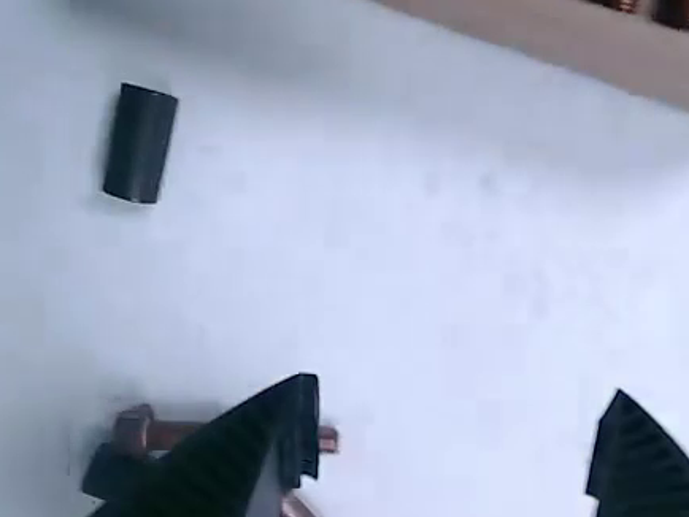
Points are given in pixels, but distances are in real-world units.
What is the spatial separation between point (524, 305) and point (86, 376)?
0.478 ft

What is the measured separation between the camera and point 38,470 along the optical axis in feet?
0.799

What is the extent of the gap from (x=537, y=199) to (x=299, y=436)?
12.8 cm

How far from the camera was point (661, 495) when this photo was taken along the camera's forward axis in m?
0.096

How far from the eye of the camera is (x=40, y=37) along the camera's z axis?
225 mm

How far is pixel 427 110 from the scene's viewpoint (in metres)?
0.221

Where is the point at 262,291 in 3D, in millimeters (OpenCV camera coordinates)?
(-26, 11, 231)

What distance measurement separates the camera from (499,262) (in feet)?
0.741

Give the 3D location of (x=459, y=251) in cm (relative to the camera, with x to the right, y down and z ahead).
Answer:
(3.6, -0.2, 22.6)

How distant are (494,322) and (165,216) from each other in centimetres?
11.0

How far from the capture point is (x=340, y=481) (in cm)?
23.8

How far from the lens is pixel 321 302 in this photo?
0.231 meters

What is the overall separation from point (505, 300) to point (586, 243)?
0.031 m

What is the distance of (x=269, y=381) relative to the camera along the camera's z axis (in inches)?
9.25

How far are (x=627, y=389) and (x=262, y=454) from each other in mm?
158

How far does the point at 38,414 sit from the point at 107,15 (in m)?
0.131

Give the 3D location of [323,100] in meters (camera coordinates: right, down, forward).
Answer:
(-0.007, -0.048, 0.223)

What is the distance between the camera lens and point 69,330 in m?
0.236
